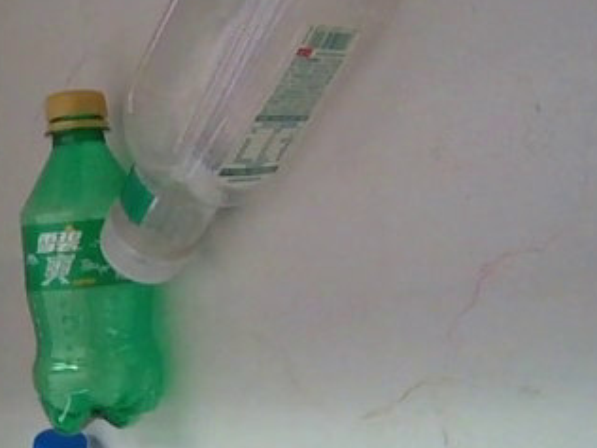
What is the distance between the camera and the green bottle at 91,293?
roughly 341 mm

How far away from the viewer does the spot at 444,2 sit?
roughly 247 mm

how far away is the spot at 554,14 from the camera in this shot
roughly 221 mm

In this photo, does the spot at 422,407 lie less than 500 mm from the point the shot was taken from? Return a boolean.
true

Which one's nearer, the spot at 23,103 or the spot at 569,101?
the spot at 569,101

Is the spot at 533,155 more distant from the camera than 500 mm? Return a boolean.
false

